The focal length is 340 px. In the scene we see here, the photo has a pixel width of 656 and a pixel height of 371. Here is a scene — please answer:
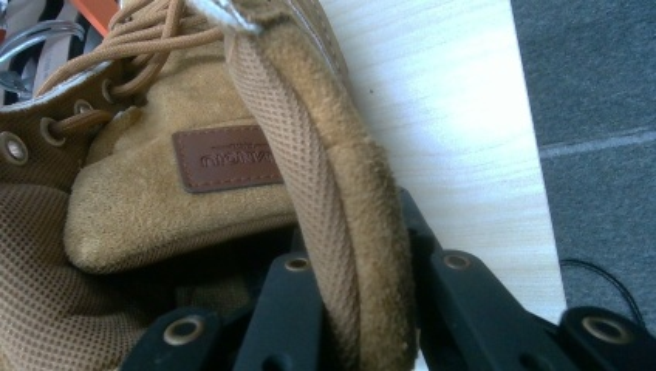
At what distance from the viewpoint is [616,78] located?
752 millimetres

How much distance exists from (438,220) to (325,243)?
6.37 inches

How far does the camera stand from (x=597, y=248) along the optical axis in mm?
769

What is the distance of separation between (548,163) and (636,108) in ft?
0.660

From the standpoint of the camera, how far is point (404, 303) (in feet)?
0.216

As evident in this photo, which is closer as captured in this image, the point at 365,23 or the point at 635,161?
the point at 365,23

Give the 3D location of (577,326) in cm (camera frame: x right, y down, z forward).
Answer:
(4.2, 2.4, 5.6)

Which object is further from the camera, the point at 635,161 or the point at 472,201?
the point at 635,161

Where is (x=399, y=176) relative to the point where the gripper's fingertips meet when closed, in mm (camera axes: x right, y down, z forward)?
(39, -12, 110)

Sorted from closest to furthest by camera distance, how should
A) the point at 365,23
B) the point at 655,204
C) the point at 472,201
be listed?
the point at 472,201, the point at 365,23, the point at 655,204

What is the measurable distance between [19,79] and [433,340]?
37.8 centimetres

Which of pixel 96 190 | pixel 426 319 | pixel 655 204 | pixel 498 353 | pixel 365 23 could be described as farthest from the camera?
pixel 655 204

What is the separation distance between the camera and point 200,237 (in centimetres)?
11.9

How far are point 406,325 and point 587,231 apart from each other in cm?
92.7

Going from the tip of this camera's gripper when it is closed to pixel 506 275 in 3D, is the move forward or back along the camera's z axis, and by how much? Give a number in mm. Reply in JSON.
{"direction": "forward", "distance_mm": 84}

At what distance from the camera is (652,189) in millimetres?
727

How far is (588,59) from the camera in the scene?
2.527ft

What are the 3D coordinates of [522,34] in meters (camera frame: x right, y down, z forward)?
(0.475, -0.368, 0.815)

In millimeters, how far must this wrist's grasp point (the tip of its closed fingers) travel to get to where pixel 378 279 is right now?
49

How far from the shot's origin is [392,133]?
225 mm

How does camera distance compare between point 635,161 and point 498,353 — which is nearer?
point 498,353

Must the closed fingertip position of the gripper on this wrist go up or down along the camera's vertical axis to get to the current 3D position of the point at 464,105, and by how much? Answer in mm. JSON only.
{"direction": "up", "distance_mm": 55}

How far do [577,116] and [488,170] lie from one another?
0.776 m

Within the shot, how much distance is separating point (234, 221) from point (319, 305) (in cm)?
5.4

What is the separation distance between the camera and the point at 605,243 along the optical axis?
2.501ft

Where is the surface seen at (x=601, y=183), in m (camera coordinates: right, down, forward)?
(0.628, -0.005, 0.765)

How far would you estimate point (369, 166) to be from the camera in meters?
0.066
